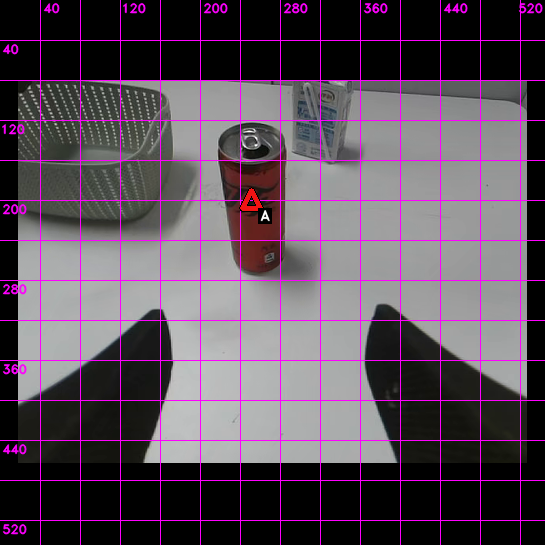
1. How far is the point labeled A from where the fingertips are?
Something like 9.3 in.
